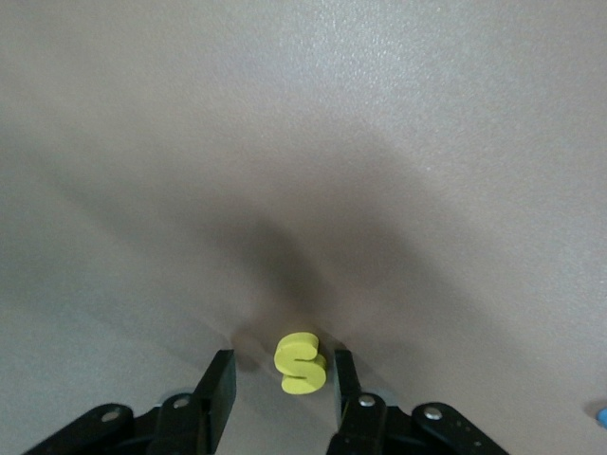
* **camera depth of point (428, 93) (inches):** 4.9
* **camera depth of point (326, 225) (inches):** 5.5
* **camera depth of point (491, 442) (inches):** 3.8
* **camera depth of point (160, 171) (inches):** 5.4
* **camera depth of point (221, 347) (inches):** 6.1
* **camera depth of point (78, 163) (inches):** 5.4
